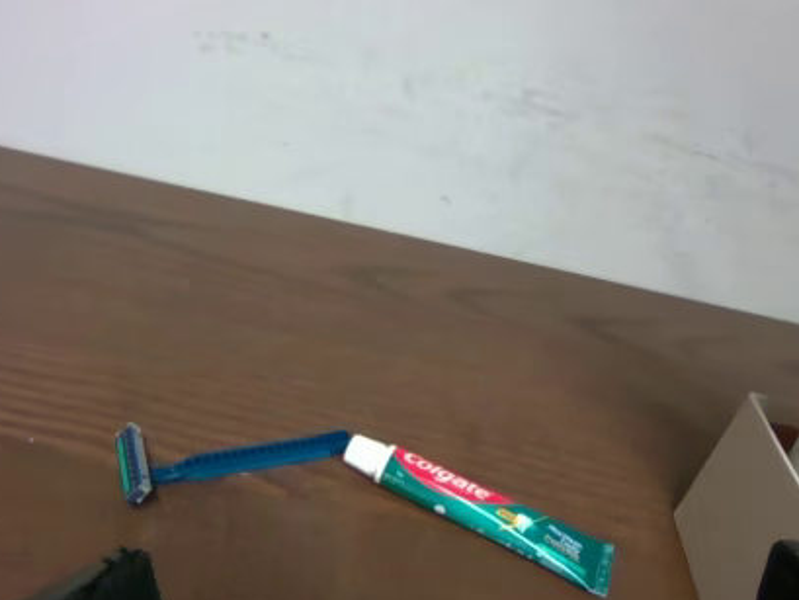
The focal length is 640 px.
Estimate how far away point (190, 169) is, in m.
0.584
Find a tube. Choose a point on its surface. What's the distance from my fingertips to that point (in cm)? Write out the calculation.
Where the fingertips would meet: pixel (439, 578), depth ~ 9.5 cm
Tube: pixel (481, 509), depth ~ 31.6 cm
Forward = object depth - fingertip depth = 31.6 - 9.5 = 22.1 cm
Right of the fingertips ~ 1.9 cm
Down from the fingertips ~ 4.4 cm
Distance = sqrt(forward**2 + right**2 + down**2) = sqrt(22.1**2 + 1.9**2 + 4.4**2) = 22.6 cm
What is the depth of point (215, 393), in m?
0.366
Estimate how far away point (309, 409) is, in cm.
37.3
